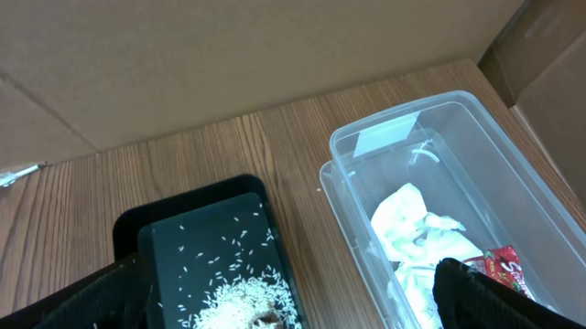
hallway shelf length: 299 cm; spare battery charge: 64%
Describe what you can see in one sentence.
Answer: A clear plastic bin holding crumpled white material and a red patterned item sits on a brown wood-grain surface, next to a black tray with white bits scattered in it.
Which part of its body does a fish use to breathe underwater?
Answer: A fish uses its gills to breathe underwater.
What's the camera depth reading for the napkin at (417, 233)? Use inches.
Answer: 14.3 inches
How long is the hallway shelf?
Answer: 299 cm
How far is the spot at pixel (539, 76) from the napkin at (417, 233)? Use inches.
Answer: 12.8 inches
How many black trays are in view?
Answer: There is one black tray in view.
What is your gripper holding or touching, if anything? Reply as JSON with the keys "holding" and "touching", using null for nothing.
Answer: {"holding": null, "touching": null}
